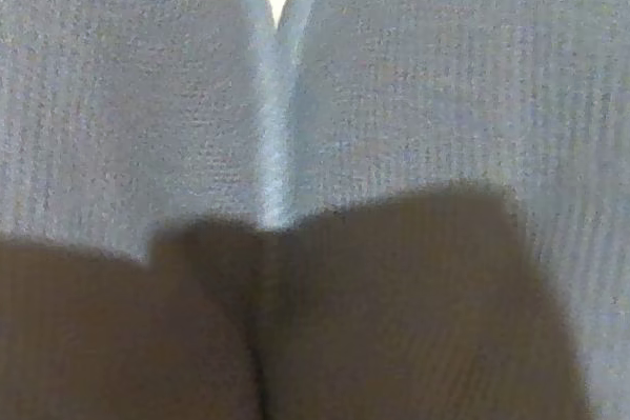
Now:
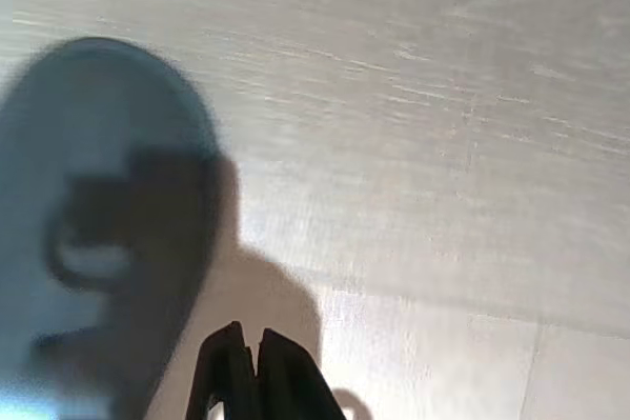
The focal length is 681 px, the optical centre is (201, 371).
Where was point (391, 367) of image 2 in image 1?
out of view
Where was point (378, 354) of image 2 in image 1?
out of view
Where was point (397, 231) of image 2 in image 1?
out of view
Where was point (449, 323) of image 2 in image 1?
out of view
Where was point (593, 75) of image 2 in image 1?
out of view
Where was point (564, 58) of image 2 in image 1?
out of view
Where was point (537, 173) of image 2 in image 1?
out of view
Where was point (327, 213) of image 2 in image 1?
out of view
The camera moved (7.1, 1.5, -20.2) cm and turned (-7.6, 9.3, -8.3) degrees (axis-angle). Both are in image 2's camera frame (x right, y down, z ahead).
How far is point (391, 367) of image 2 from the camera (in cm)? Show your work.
In image 1: out of view, so can't triangulate
Depth by eye ~ 32.8 cm
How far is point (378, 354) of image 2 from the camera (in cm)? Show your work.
In image 1: out of view, so can't triangulate
Depth by eye ~ 32.6 cm
